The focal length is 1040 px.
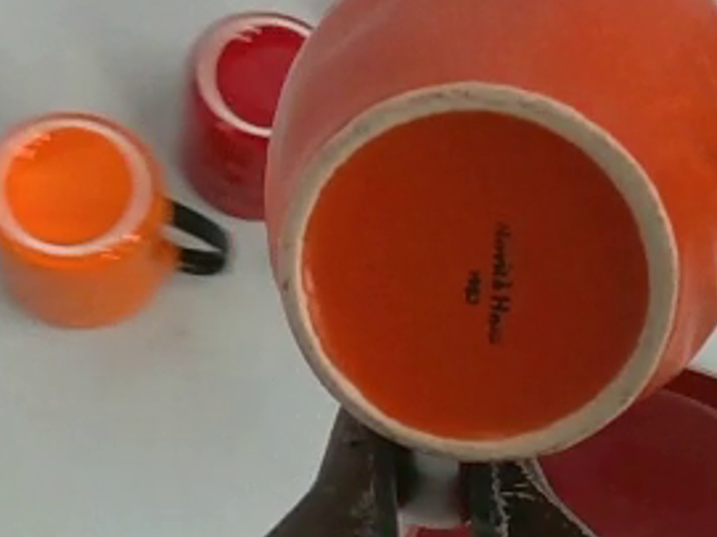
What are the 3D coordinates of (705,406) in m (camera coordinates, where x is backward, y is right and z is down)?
(-0.588, 0.203, 0.079)

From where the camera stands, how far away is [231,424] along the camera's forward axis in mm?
548

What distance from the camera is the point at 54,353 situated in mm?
547

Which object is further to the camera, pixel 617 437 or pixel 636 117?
pixel 617 437

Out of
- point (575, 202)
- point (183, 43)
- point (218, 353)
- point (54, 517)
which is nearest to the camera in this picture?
point (575, 202)

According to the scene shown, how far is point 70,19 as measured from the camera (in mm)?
615

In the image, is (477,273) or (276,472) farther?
(276,472)

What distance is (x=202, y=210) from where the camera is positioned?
0.586 metres

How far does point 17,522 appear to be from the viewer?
514 mm

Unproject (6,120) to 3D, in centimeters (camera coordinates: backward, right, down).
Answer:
(-58.7, -19.2, -8.2)

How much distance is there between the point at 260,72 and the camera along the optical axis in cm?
53.0

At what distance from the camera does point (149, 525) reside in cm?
52.3

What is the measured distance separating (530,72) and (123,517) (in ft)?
1.548

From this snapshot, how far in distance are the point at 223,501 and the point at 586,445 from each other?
200 mm

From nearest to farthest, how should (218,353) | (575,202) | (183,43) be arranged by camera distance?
(575,202) < (218,353) < (183,43)

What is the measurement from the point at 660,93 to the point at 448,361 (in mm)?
33

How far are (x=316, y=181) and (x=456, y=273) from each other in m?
0.016

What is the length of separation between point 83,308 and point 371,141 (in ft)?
1.484

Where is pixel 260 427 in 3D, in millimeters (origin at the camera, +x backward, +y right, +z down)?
(-550, -51, 83)

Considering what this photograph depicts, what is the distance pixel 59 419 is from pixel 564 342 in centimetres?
47.4

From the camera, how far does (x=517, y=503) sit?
0.328 ft

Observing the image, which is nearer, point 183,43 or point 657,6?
point 657,6

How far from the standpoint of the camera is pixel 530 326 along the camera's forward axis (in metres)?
0.099
